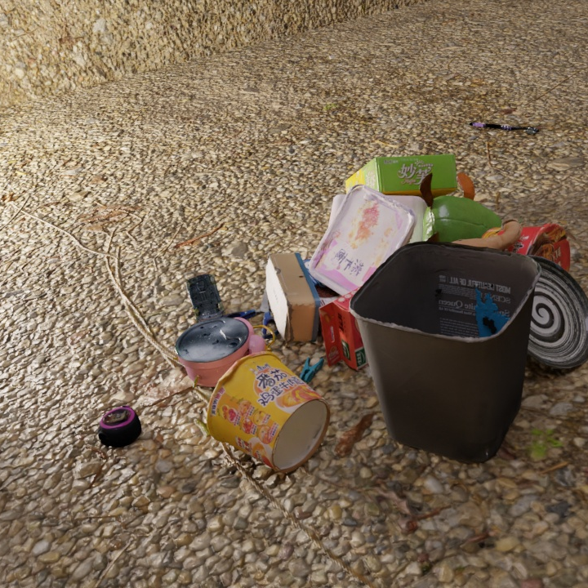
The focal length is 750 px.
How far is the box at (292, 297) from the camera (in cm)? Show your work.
Edge pixels: (292, 252), (292, 341)
Real size across the line of sight ≈ 14.7 cm
Size in pixels = 341 - 252 = 89 px
Depth = focal length × real size / size in pixels = 750 × 14.7 / 89 = 123.9 cm
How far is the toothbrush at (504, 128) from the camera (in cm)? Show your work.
Edge pixels: (469, 124), (538, 131)
Real size across the line of sight ≈ 17.1 cm
Size in pixels = √((538 - 469)² + (131 - 124)²) = 69 px
Depth = focal length × real size / size in pixels = 750 × 17.1 / 69 = 185.9 cm
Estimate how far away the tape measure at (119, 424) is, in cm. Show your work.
Edge pixels: (98, 427), (141, 427)
Real size across the line of sight ≈ 6.2 cm
Size in pixels = 141 - 98 = 43 px
Depth = focal length × real size / size in pixels = 750 × 6.2 / 43 = 108.1 cm
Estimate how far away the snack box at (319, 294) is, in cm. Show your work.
Edge pixels: (300, 254), (320, 336)
Real size across the line of sight ≈ 14.1 cm
Size in pixels = √((320 - 300)² + (336 - 254)²) = 84 px
Depth = focal length × real size / size in pixels = 750 × 14.1 / 84 = 125.9 cm
